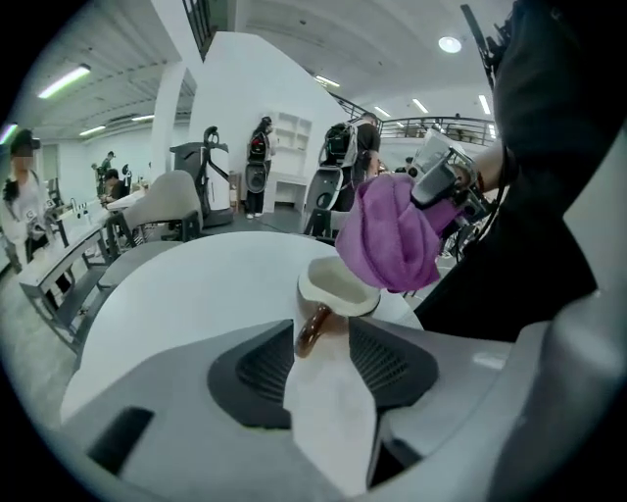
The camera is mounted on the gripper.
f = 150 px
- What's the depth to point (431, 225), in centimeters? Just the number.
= 14
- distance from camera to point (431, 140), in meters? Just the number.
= 0.15
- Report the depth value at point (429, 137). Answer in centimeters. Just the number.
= 15
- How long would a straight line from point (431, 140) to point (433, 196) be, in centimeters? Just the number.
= 11
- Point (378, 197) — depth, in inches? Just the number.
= 6
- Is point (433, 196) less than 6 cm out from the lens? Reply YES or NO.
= NO
